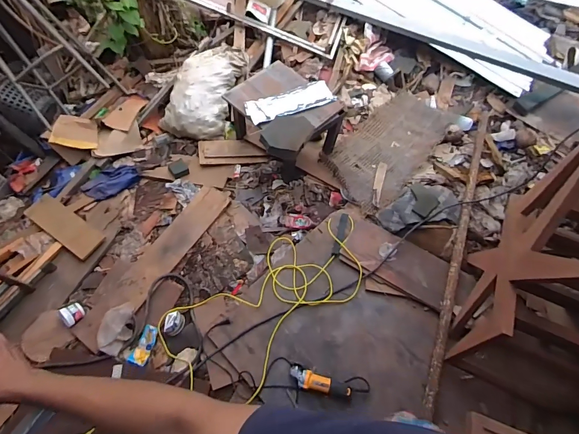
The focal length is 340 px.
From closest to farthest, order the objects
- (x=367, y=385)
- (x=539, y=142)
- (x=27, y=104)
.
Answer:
(x=367, y=385) → (x=27, y=104) → (x=539, y=142)

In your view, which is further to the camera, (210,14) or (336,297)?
(210,14)

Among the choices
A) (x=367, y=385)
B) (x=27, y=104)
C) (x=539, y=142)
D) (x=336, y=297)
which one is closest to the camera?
(x=367, y=385)

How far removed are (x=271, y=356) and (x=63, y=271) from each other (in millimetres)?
1118

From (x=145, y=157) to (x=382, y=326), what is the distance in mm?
1635

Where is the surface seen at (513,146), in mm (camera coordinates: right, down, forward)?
(1406, -445, 2148)

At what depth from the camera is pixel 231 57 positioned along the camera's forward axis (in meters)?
2.149

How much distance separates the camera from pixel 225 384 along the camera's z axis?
145.5 cm

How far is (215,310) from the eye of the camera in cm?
158.8

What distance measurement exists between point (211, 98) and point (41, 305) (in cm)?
138.5

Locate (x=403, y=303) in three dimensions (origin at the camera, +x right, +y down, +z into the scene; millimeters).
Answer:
(547, 416, 1635)

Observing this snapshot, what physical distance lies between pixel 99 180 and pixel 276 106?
1.108 metres

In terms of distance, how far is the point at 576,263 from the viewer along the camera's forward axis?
102.0 cm

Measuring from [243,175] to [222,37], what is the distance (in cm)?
112.0

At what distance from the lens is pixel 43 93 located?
2.105 metres

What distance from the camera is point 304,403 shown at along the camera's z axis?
141.5 centimetres

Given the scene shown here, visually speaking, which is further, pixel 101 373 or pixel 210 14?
pixel 210 14

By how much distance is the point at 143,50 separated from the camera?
84.41 inches

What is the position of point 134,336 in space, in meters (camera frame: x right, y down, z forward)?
(-0.704, 0.544, 1.557)

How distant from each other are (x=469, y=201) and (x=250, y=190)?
122.7cm

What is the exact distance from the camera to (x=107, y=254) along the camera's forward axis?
1.774 m

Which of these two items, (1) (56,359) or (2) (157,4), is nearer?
(1) (56,359)

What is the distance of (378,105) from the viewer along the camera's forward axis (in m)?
2.358
